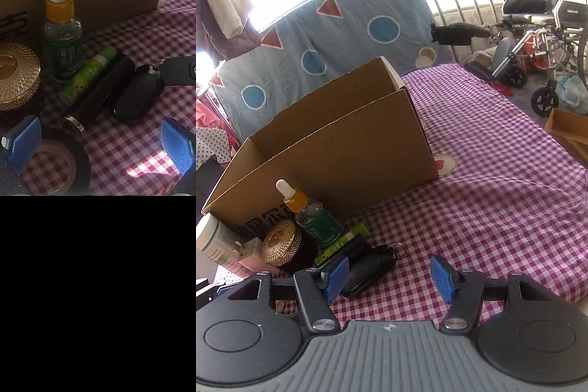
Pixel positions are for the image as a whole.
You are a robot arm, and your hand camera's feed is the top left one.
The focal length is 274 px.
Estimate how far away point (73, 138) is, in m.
0.180
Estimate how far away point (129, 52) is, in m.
0.253
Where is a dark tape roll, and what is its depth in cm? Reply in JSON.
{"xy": [60, 163], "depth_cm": 17.9}
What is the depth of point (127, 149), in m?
0.191
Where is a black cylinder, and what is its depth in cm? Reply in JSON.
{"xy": [103, 91], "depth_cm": 20.3}
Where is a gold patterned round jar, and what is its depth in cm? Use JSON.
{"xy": [3, 74], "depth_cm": 17.8}
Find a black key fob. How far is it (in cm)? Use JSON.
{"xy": [138, 94], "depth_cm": 20.8}
